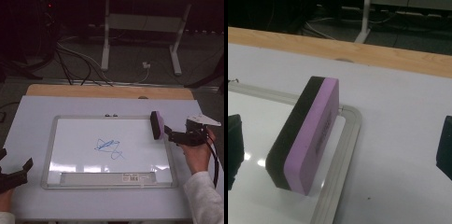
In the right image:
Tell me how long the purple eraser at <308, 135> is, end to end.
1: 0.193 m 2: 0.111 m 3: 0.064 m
2
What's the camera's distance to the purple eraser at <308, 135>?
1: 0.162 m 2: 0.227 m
1
